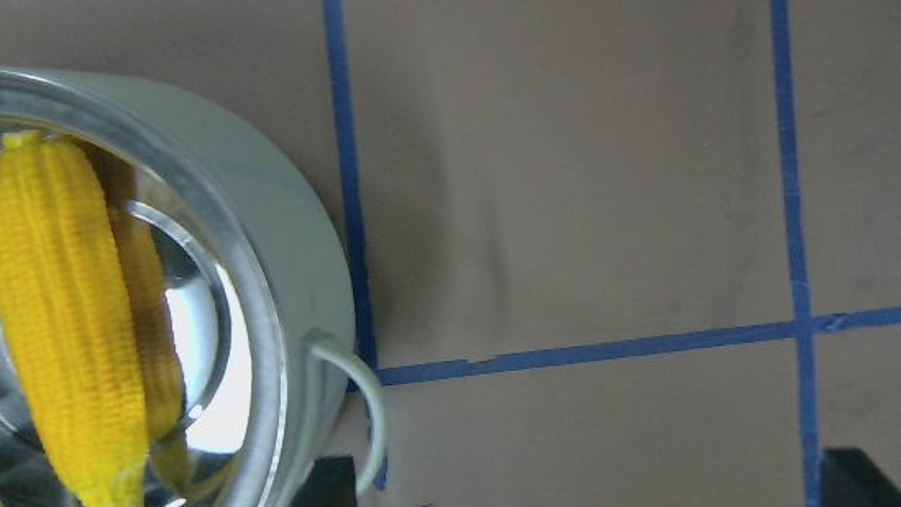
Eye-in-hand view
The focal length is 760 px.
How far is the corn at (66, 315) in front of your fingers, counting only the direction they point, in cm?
15.8cm.
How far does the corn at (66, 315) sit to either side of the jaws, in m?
0.208m left.
